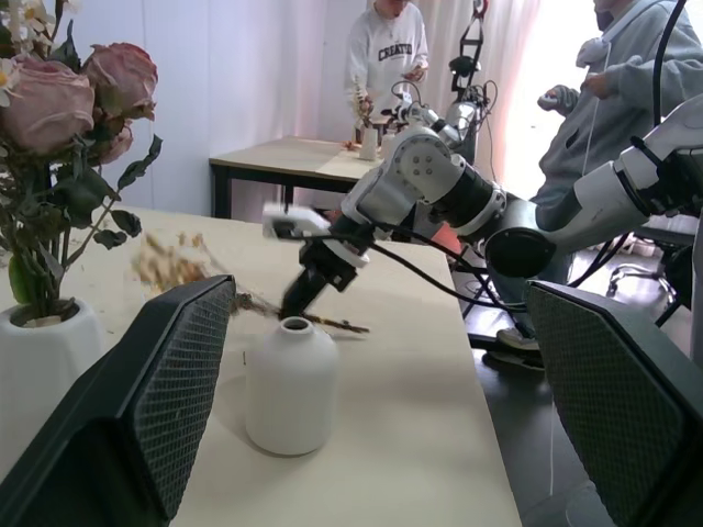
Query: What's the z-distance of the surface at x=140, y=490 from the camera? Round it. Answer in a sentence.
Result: In this image, the depth of the surface at x=140, y=490 is roughly 6 cm.
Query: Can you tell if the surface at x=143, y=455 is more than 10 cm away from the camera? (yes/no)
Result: no
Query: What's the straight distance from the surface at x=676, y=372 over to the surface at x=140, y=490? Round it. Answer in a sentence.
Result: The surface at x=140, y=490 lies at a distance from the surface at x=676, y=372 of about 8 cm.
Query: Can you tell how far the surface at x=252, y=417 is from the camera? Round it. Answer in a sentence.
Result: The surface at x=252, y=417 lies at roughly 33 cm from the camera.
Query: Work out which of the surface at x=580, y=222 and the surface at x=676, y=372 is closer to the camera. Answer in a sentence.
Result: In this photo, of the surface at x=580, y=222 and the surface at x=676, y=372, the one closer to the camera is the surface at x=676, y=372.
